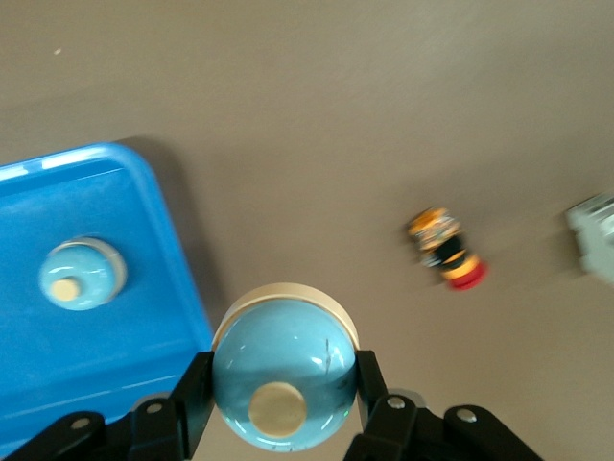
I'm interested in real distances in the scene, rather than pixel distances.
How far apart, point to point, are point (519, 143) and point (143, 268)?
It comes to 0.369m.
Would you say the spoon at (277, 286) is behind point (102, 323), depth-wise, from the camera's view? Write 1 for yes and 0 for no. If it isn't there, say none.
none
